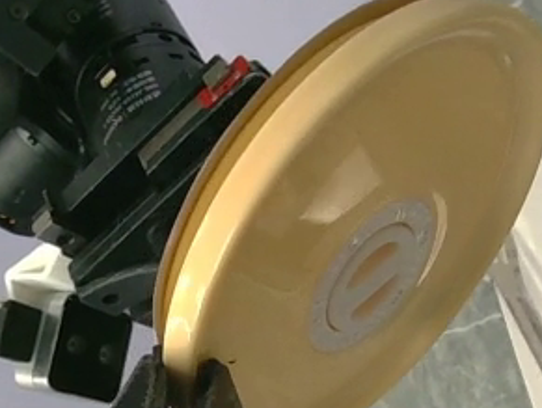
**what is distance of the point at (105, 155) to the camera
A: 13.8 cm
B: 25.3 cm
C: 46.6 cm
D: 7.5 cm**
B: 25.3 cm

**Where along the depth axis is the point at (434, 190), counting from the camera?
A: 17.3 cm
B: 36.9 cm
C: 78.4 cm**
A: 17.3 cm

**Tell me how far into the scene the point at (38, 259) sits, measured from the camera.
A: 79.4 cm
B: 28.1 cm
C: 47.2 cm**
B: 28.1 cm

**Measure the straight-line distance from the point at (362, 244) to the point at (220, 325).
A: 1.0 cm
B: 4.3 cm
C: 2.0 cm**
B: 4.3 cm

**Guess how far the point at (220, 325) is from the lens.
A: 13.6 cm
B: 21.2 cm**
A: 13.6 cm

